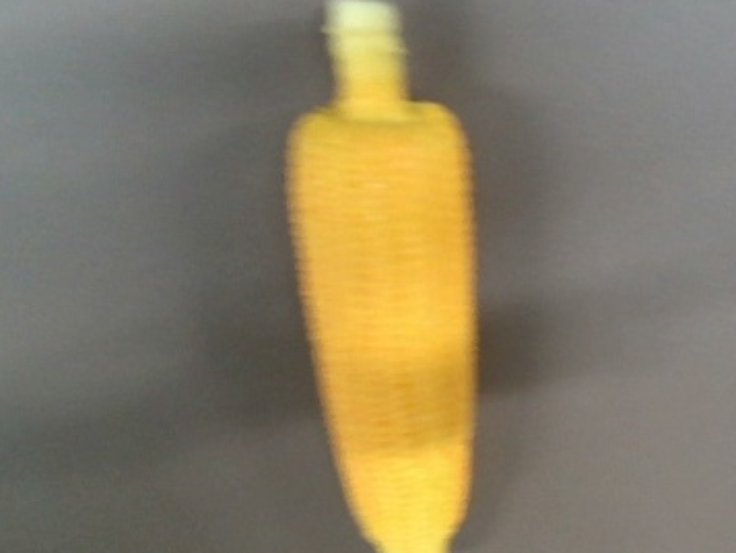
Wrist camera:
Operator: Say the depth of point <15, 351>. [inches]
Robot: Depth: 11.8 inches.
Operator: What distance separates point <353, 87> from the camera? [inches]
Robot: About 9.2 inches from the camera.
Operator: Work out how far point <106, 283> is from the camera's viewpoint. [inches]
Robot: Around 11.3 inches.
